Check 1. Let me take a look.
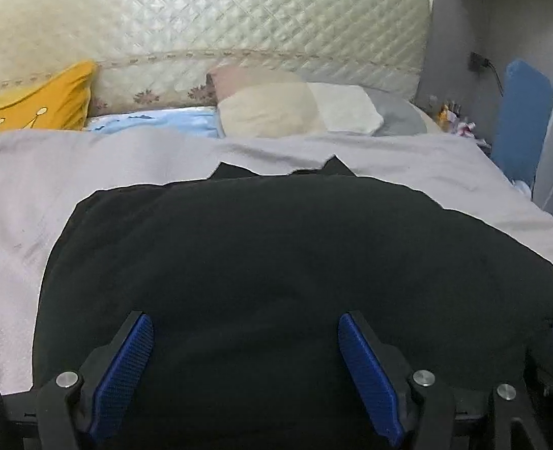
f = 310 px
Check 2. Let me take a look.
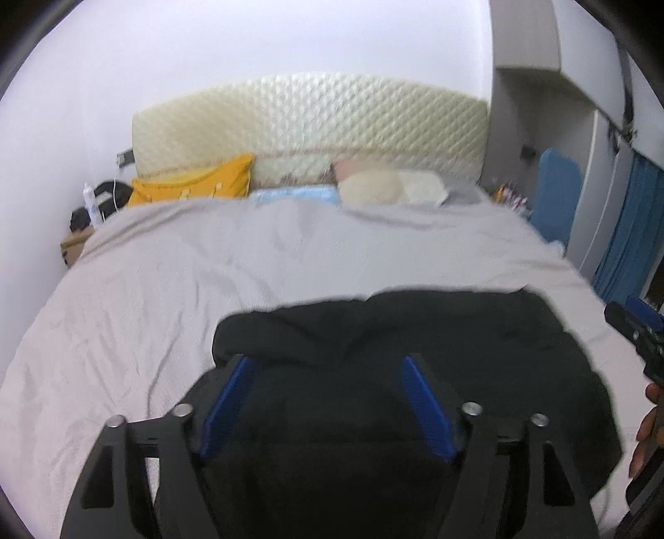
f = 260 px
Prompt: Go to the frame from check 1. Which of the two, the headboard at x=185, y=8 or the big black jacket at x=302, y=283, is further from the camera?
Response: the headboard

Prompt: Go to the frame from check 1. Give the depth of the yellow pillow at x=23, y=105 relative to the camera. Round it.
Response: 57 centimetres

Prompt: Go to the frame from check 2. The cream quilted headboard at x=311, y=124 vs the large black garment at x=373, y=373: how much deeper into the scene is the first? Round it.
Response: 73 centimetres

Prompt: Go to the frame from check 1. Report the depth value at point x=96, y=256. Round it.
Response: 13 centimetres

